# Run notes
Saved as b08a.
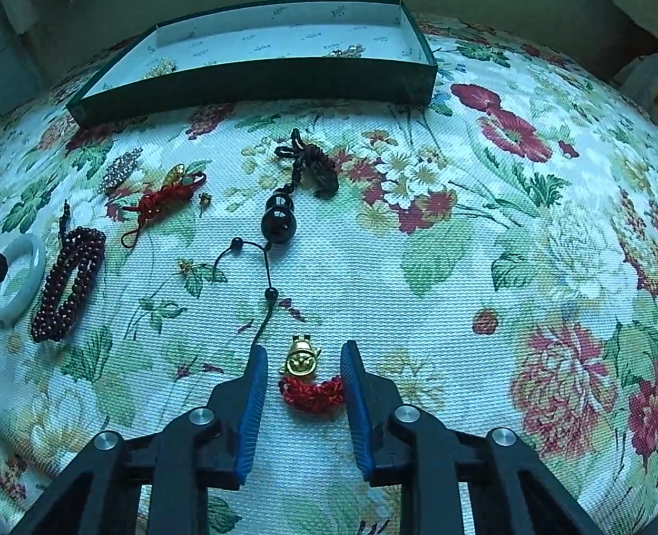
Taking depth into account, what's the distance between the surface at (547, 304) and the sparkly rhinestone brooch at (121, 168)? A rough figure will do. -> About 27 cm.
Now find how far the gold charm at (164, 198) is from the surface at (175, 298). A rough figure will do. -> About 6 cm.
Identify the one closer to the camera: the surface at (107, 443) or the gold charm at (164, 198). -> The surface at (107, 443).
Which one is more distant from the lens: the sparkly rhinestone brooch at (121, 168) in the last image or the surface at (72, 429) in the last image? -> The sparkly rhinestone brooch at (121, 168) in the last image.
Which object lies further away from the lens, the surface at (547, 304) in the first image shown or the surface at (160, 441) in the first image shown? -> The surface at (547, 304) in the first image shown.
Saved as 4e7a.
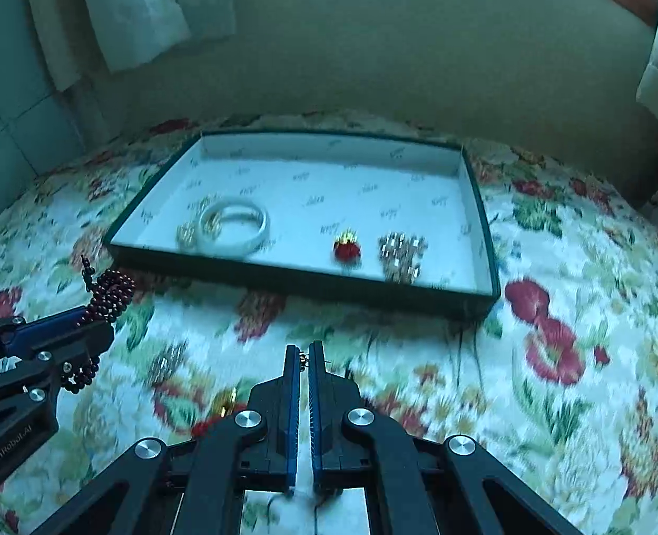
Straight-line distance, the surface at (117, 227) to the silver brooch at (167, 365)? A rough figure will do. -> About 15 cm.
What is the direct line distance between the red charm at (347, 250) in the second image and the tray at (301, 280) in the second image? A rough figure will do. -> About 5 cm.
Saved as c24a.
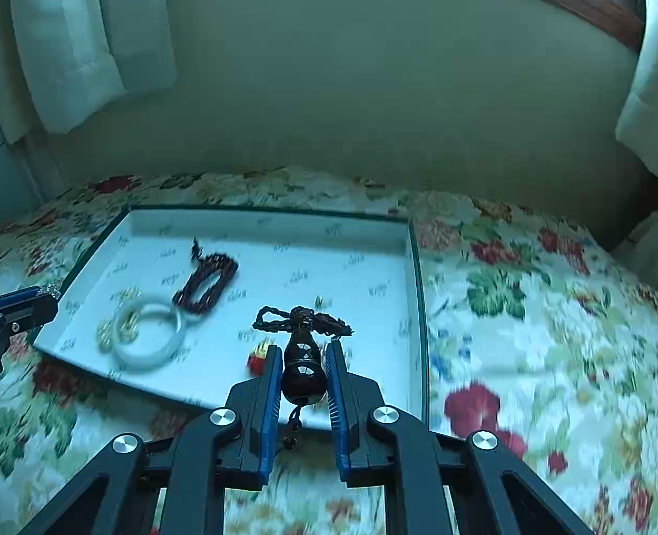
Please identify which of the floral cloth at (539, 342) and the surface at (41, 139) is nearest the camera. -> The floral cloth at (539, 342).
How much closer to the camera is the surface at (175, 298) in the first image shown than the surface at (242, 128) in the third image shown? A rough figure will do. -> 36 cm.
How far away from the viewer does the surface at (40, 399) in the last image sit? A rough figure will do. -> About 18 cm.
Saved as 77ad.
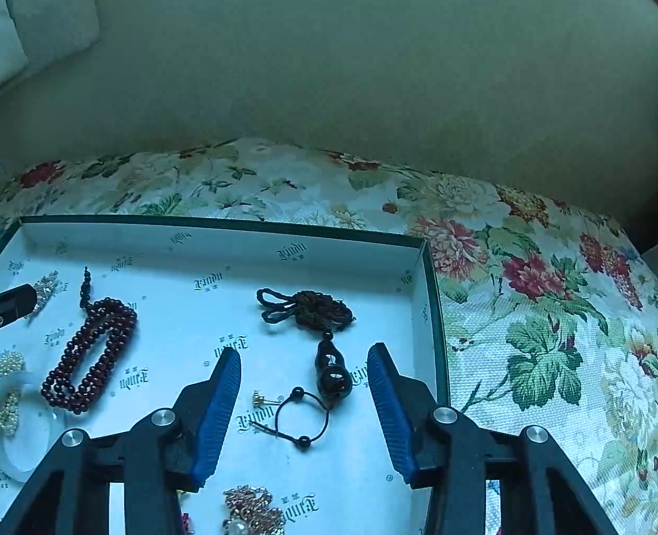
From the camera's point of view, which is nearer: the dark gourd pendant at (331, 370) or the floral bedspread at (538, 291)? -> The dark gourd pendant.
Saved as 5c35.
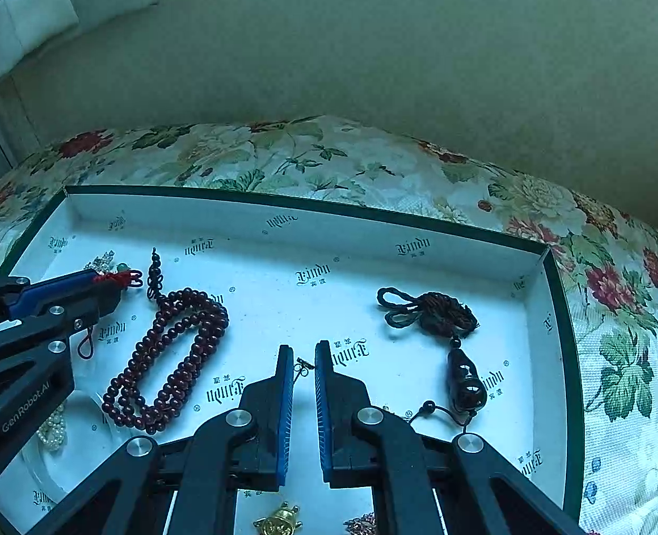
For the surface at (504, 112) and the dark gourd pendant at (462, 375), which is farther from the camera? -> The surface at (504, 112).
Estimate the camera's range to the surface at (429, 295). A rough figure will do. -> About 15 cm.
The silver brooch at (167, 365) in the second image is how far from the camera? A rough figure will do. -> About 20 cm.
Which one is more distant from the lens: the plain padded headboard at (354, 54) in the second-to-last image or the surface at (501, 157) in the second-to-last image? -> The surface at (501, 157) in the second-to-last image.
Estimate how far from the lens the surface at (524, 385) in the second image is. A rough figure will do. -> About 19 cm.
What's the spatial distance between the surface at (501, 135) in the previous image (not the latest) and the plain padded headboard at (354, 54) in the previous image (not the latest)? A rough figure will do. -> About 21 cm.
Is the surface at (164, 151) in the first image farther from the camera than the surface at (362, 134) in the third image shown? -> No.
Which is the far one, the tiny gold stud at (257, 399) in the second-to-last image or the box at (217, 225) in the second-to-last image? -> The box.
